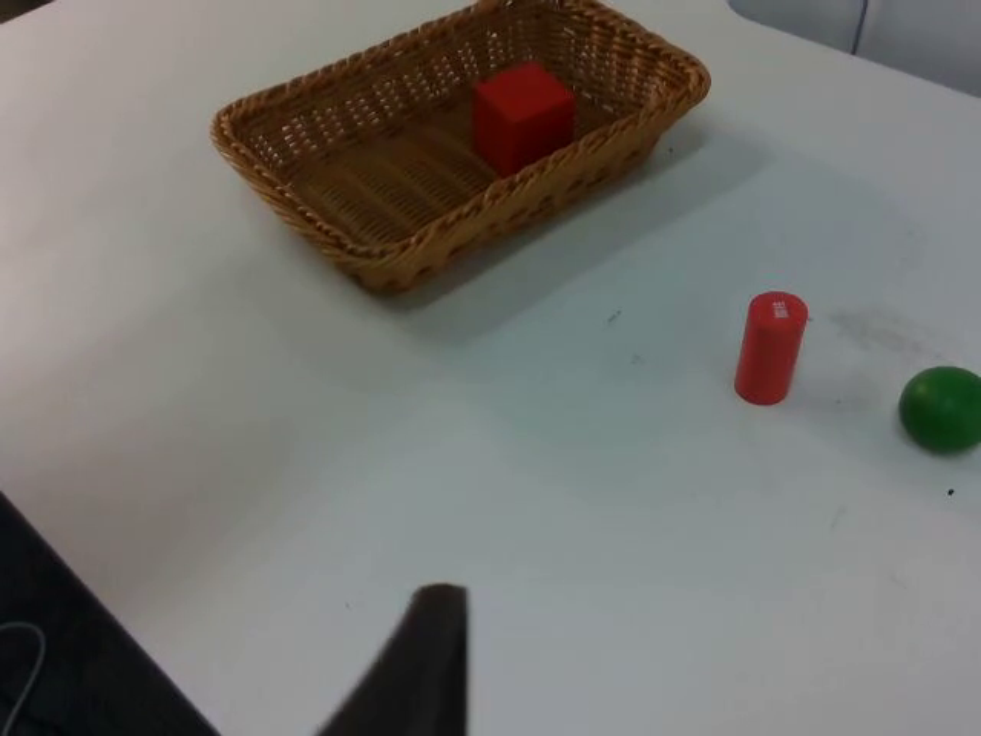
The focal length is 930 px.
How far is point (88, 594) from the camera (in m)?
0.456
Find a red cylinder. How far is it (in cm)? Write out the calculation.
Position in the image: (777, 315)
Endpoints: (743, 343), (797, 353)
Span in pixels = √((797 - 743)² + (353 - 343)²) = 55 px
Actual span ≈ 2.8 cm
Depth = focal length · actual span / span in pixels = 930 · 2.8 / 55 = 47.3 cm
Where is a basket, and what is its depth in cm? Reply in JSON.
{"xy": [356, 149], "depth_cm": 67.1}
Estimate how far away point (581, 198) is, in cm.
63.9
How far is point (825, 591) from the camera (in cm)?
43.8
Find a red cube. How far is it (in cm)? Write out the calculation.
Position in the image: (523, 106)
Endpoints: (474, 140), (567, 90)
Span in pixels = √((567 - 474)² + (140 - 90)²) = 106 px
Actual span ≈ 7.2 cm
Depth = focal length · actual span / span in pixels = 930 · 7.2 / 106 = 63.2 cm
